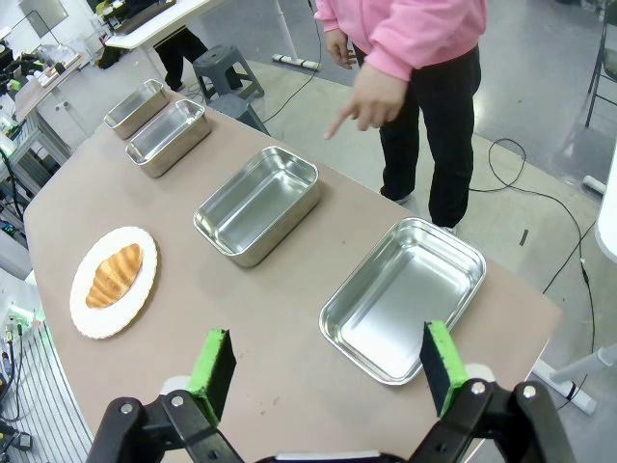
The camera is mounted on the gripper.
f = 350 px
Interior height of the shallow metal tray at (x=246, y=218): 5.3 cm
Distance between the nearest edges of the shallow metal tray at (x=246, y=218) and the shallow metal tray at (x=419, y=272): 12.7 cm
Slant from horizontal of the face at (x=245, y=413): 0°
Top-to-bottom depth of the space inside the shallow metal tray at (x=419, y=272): 5.2 cm
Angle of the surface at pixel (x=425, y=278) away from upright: 89°
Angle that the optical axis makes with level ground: 55°
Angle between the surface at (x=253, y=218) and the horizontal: 1°
